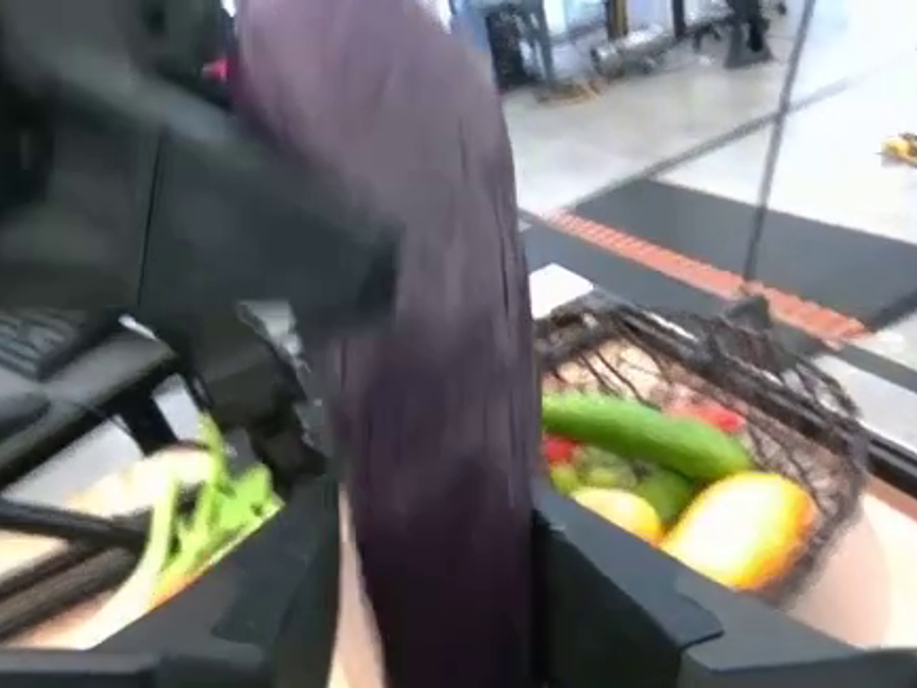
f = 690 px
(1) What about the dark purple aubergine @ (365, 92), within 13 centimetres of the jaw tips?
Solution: yes
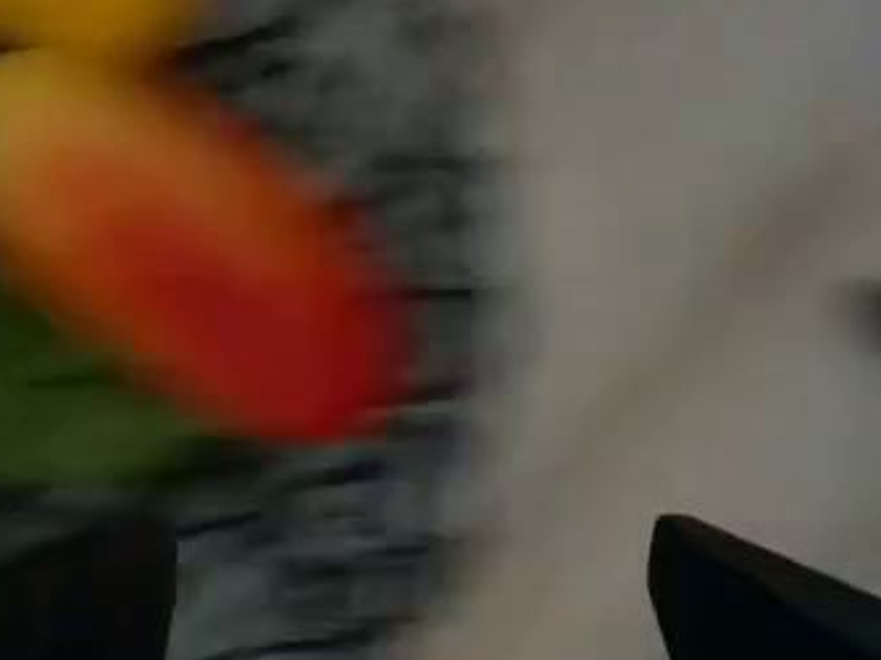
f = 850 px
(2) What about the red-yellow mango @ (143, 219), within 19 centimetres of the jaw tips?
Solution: yes
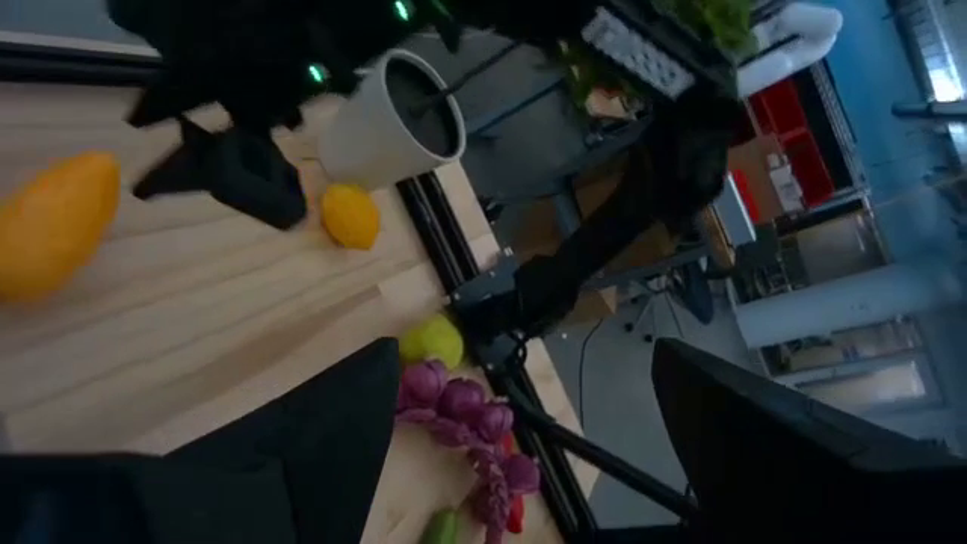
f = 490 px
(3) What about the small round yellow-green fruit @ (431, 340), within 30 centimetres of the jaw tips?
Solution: no
